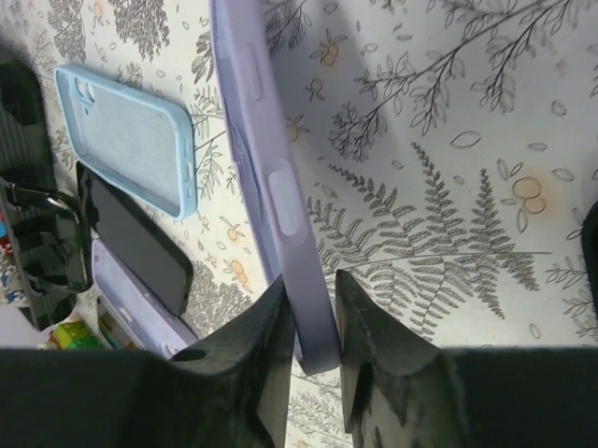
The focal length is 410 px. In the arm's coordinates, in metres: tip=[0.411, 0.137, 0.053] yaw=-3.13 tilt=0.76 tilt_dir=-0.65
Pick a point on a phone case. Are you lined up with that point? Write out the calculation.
Phone case: pixel (130, 130)
Going straight down, the gripper lands at: (376, 234)
Offset right in the picture ≈ -0.196 m
Offset up in the picture ≈ 0.025 m
Picture right, in the arm's axes = (cos(yaw), sin(yaw)) = (cos(-3.13), sin(-3.13)) = (-1.000, -0.012)
Picture up, in the arm's axes = (-sin(yaw), cos(yaw)) = (0.012, -1.000)
Move = offset right · picture right + offset up · picture up = -0.196 · (-1.000, -0.012) + 0.025 · (0.012, -1.000) = (0.196, -0.023) m
Goal = tip + move = (0.411, 0.137) + (0.196, -0.023) = (0.607, 0.114) m
Distance to move = √(0.196² + (-0.023)²) = 0.197 m
Lined up (within 0.02 m)? 0.197 ≥ 0.02, so no
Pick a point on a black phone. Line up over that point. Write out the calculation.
Black phone: pixel (135, 240)
Going straight down, the gripper lands at: (376, 234)
Offset right in the picture ≈ -0.216 m
Offset up in the picture ≈ -0.066 m
Picture right, in the arm's axes = (cos(yaw), sin(yaw)) = (cos(-3.13), sin(-3.13)) = (-1.000, -0.012)
Picture up, in the arm's axes = (-sin(yaw), cos(yaw)) = (0.012, -1.000)
Move = offset right · picture right + offset up · picture up = -0.216 · (-1.000, -0.012) + (-0.066) · (0.012, -1.000) = (0.215, 0.069) m
Goal = tip + move = (0.411, 0.137) + (0.215, 0.069) = (0.626, 0.206) m
Distance to move = √(0.215² + 0.069²) = 0.226 m
Lined up to begin with (within 0.02 m)? 0.226 ≥ 0.02, so no
